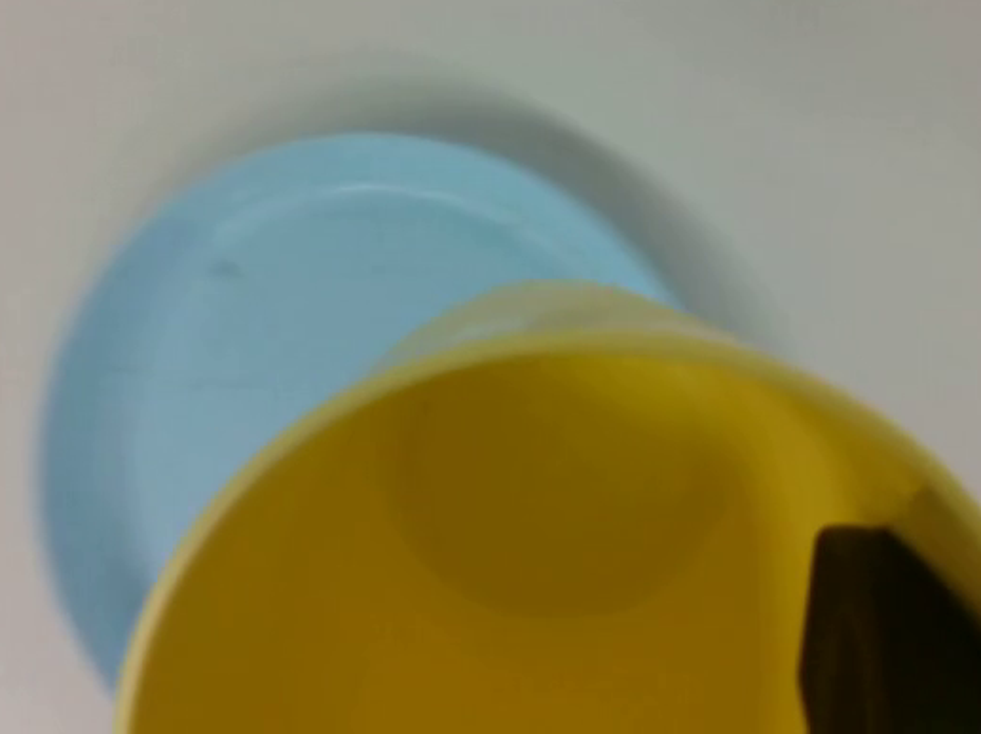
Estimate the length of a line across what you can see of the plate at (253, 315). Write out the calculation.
Real size ≈ 16.9 cm
Edges: (41, 506), (539, 176)
Size in pixels = sqrt((539 - 41)^2 + (506 - 176)^2) = 597 px
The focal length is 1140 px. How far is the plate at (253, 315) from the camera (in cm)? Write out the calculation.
Depth = focal length * real size / size in pixels = 1140 * 16.9 / 597 = 32.3 cm
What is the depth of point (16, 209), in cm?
34.3
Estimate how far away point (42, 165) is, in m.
0.343
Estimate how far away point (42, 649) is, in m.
0.331
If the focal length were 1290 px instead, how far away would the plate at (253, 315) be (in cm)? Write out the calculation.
Depth = focal length * real size / size in pixels = 1290 * 16.9 / 597 = 36.5 cm
